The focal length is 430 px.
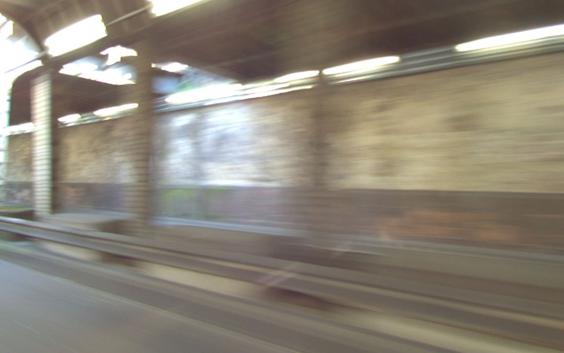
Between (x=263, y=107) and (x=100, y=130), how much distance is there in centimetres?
909

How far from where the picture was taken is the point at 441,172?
10193 mm

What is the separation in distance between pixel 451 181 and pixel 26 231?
947 centimetres

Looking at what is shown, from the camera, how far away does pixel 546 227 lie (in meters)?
9.02

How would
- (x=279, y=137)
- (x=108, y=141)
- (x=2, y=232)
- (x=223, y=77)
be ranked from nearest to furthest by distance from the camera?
(x=2, y=232), (x=279, y=137), (x=223, y=77), (x=108, y=141)

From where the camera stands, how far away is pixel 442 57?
995cm

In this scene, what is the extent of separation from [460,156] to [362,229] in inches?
110

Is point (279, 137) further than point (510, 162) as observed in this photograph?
Yes

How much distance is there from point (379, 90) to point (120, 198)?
11.4 m

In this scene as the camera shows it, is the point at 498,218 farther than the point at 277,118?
No

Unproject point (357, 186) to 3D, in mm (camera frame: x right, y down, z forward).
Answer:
(1887, 239, 11204)

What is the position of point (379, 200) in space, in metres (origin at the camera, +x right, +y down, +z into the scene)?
(2.35, 0.56, 10.86)

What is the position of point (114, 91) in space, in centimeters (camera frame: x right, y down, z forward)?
(-651, -320, 1598)

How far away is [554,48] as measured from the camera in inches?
354

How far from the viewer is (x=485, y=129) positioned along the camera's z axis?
970 cm

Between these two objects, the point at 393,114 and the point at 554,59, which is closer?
the point at 554,59

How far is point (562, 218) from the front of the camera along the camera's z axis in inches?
349

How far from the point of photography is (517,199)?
30.4ft

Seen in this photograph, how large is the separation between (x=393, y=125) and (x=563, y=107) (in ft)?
10.8

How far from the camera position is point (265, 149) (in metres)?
13.0

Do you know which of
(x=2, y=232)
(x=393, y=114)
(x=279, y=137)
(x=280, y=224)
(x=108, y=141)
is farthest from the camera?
(x=108, y=141)

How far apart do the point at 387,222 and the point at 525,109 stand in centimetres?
369

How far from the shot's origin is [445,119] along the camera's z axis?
1015 centimetres
